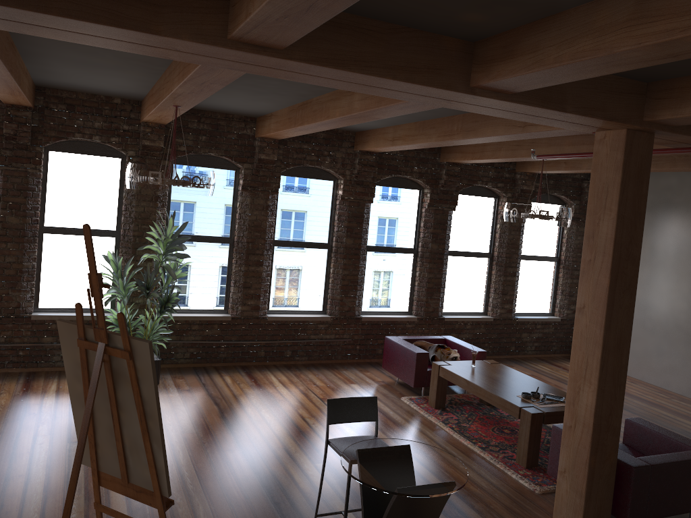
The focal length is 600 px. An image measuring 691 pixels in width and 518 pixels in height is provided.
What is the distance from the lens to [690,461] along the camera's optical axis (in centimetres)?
471

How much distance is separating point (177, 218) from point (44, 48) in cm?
335

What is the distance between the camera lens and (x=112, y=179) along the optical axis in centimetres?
757

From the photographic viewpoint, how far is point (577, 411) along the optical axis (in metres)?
4.55

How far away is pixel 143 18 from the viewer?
2827mm

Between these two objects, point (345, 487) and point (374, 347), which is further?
point (374, 347)

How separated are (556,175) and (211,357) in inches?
251

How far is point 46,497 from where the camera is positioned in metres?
4.41

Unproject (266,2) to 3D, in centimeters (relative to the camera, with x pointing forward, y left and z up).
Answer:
(236, 31, 90)

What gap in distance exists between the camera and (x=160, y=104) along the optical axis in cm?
557

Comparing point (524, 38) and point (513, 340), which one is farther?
point (513, 340)

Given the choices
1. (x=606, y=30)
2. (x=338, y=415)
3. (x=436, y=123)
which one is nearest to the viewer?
(x=606, y=30)

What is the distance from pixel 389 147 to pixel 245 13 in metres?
5.12

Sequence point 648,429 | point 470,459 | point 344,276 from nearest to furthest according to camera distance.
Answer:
point 648,429 → point 470,459 → point 344,276

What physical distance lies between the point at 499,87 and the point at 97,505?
349 centimetres

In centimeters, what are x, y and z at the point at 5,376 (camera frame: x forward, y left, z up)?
(693, 395, -168)

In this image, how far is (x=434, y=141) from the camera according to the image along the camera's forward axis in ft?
21.9

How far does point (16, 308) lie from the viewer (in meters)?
7.09

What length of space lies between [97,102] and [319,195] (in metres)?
3.19

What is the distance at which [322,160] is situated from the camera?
8.44 metres

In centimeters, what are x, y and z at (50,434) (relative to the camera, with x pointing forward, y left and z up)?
(549, 271, -187)

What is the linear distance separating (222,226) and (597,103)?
17.8 ft

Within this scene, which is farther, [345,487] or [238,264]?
[238,264]
